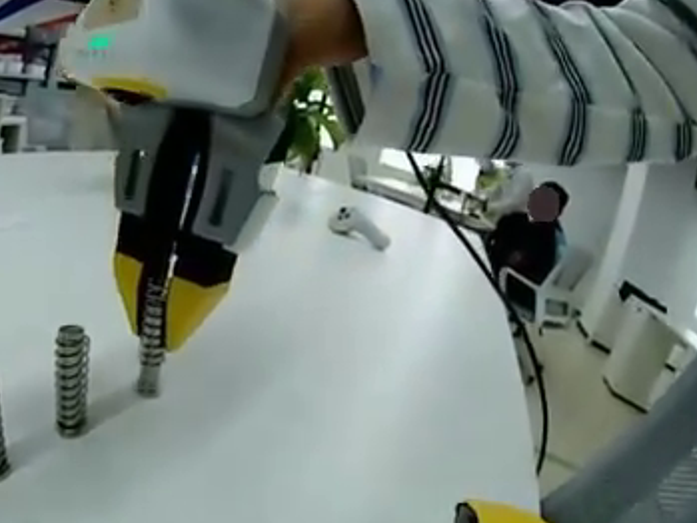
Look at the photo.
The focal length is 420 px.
- I want to know how far the spot at 212,86 is from the camera. I need it in mm.
- 138 mm
- Which of these two is further from the camera: the spot at 330,492, the spot at 2,118?
- the spot at 2,118
- What's the camera depth reading for the spot at 354,484 in mm?
- 203 mm
- Estimate the true distance between the spot at 194,280 and the spot at 30,350. I need it in mm.
- 128 mm
